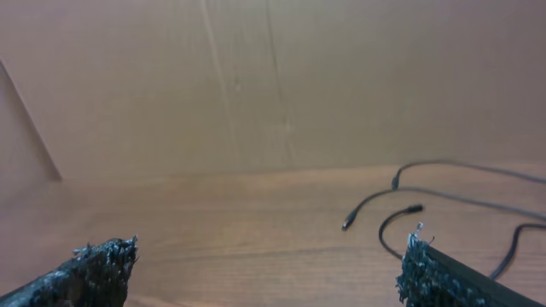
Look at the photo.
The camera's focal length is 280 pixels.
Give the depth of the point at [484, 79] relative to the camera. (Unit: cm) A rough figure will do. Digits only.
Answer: 51
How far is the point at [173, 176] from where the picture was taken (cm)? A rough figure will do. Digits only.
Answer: 79
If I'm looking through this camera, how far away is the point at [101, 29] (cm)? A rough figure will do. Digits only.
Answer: 67
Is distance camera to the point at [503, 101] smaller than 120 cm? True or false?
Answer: True.
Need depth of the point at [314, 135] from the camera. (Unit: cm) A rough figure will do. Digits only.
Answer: 64
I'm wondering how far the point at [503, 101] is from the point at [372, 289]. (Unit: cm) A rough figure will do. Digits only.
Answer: 44
